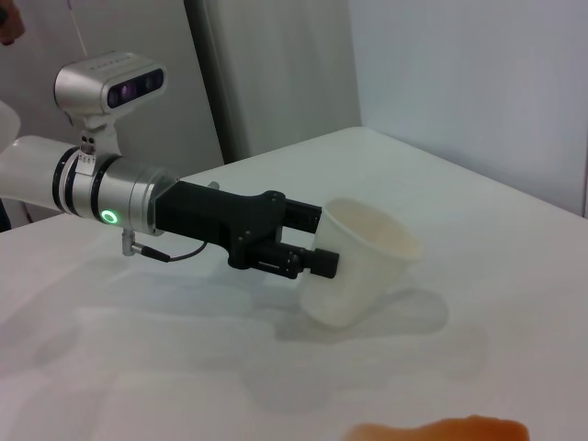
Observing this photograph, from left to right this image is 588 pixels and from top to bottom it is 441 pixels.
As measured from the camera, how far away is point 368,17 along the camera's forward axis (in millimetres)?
791

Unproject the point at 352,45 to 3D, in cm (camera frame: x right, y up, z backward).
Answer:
(7.9, 27.0, -85.2)

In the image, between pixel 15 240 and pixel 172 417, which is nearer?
pixel 172 417

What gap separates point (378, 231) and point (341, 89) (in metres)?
0.954

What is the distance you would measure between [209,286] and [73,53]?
1684 mm

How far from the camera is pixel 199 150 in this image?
2.256 m

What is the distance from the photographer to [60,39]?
1.902 meters

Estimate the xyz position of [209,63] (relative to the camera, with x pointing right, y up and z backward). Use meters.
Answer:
(-0.355, 0.625, -2.201)

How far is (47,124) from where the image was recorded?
1.971 meters

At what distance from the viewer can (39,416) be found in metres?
0.419

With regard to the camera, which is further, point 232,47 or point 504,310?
point 232,47

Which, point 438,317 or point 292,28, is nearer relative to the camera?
point 438,317

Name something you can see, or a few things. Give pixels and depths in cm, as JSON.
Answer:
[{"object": "cup", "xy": [354, 271], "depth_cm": 41.1}]

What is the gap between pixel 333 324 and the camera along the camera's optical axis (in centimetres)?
45.1

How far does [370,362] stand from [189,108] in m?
1.913

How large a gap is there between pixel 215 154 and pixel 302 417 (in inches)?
78.46

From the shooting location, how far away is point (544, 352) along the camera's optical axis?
0.405 meters

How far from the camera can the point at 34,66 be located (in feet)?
6.225
